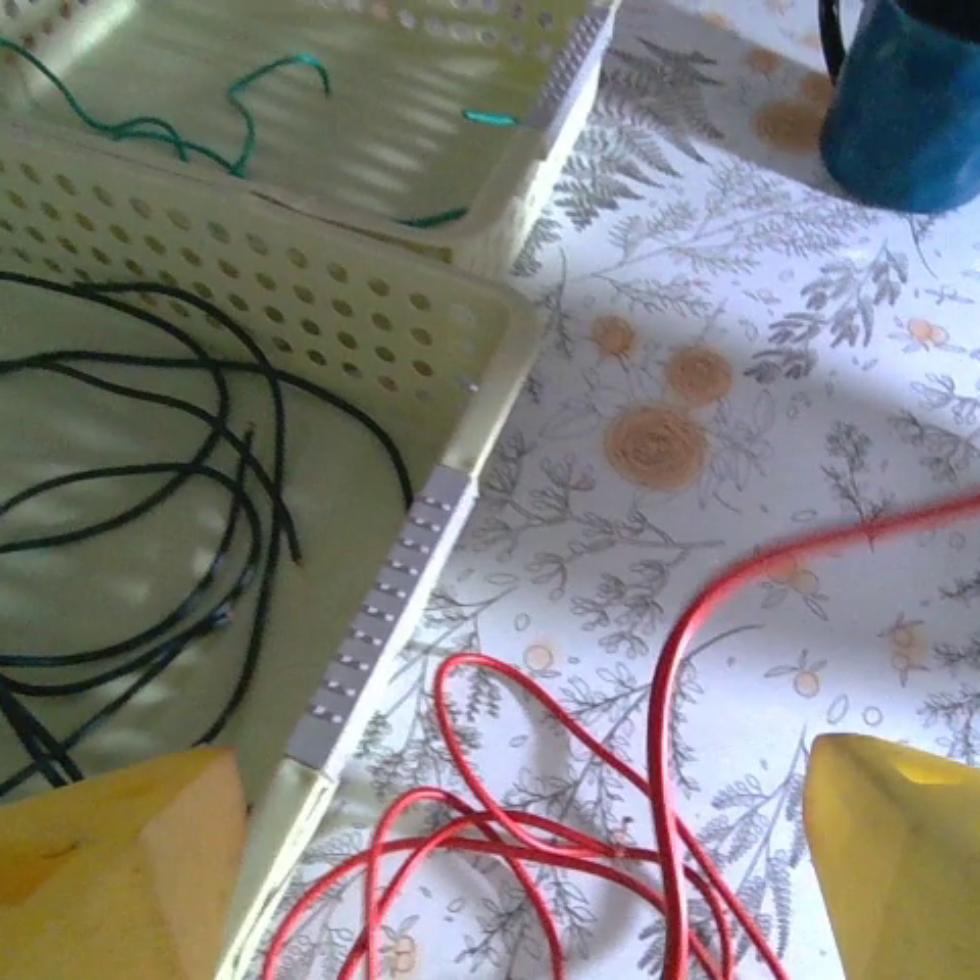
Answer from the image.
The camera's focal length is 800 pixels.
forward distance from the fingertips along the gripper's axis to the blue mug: 29 cm
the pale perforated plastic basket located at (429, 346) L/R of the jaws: left
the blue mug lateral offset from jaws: 17 cm to the right
